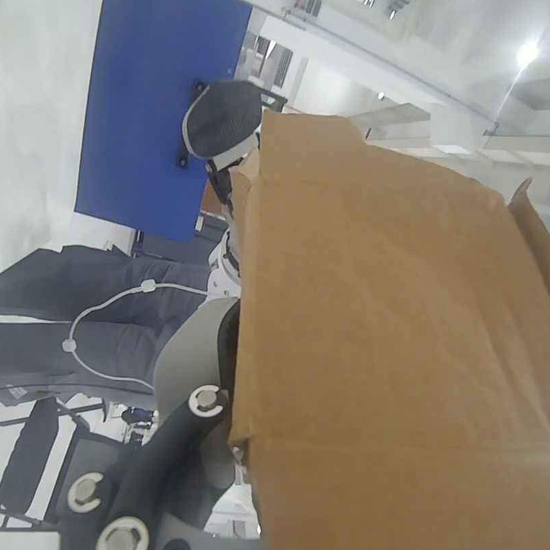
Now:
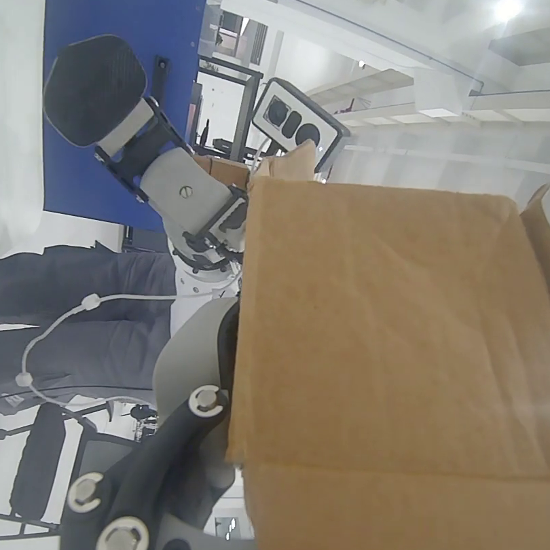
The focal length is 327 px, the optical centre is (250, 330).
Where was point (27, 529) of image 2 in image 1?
[10, 522]
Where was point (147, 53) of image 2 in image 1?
[186, 75]
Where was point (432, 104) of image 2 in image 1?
[447, 140]
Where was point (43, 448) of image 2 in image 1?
[35, 442]
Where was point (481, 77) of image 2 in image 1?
[497, 118]
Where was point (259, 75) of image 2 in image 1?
[283, 100]
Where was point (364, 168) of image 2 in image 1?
hidden
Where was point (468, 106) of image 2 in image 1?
[482, 145]
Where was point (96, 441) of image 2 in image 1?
[87, 440]
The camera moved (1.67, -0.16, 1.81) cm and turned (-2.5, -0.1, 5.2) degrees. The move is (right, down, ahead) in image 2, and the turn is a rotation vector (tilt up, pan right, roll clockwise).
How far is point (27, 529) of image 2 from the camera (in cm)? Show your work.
In image 1: (10, 522)
Lens distortion: too large to triangulate
Depth ~ 141.9 cm
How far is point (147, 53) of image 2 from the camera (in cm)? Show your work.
In image 1: (186, 75)
Lens distortion: too large to triangulate
Depth ~ 47.7 cm
